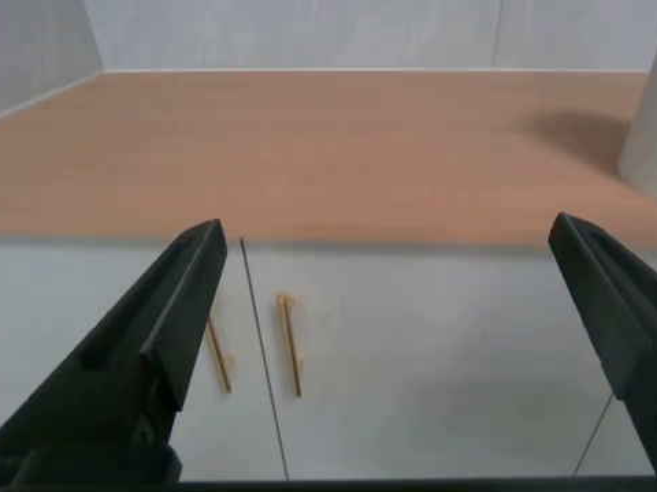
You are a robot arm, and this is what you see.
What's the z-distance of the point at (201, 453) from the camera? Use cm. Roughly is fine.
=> roughly 66cm
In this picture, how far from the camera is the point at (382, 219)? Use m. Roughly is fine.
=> roughly 0.39m
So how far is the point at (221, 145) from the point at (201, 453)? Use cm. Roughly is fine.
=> roughly 44cm
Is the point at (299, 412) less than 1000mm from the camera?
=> yes
